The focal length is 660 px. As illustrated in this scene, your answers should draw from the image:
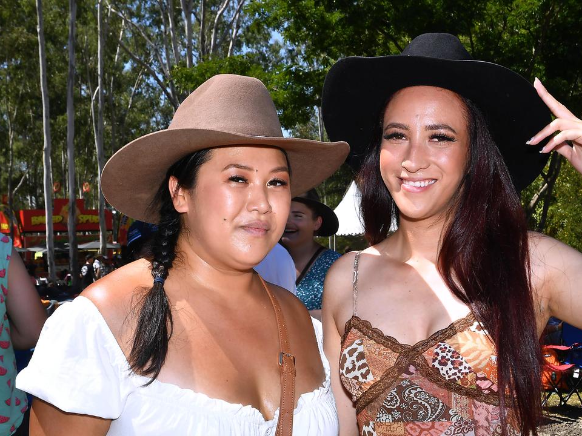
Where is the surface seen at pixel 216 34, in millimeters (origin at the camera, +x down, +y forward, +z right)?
(-5928, 21437, -2404)

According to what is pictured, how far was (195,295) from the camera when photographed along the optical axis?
2.04 meters

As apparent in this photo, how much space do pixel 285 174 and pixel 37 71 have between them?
33.3 meters

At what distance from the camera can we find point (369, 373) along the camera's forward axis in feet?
7.33

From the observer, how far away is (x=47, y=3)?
104 ft

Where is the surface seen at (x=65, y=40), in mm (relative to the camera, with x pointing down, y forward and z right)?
(-8296, 31392, -10507)

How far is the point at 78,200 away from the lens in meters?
39.0

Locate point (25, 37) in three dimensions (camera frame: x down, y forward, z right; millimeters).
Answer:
(-8022, 29939, -11734)

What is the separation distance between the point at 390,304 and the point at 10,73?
3328cm

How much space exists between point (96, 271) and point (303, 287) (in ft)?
49.4

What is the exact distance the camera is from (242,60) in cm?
1422

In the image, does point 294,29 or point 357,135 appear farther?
point 294,29

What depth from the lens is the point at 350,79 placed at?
2.59 meters

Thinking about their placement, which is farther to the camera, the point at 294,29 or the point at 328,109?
the point at 294,29

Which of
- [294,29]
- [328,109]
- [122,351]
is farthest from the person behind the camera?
[294,29]

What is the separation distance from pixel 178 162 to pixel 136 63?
3417 centimetres

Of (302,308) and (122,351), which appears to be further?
(302,308)

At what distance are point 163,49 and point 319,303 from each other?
30.7 metres

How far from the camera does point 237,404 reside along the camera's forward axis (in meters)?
1.88

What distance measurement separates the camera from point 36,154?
36555mm

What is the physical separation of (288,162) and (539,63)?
9.88 metres

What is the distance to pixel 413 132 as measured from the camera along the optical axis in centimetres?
235

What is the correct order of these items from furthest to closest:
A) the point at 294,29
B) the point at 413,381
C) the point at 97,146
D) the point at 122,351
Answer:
the point at 97,146, the point at 294,29, the point at 413,381, the point at 122,351
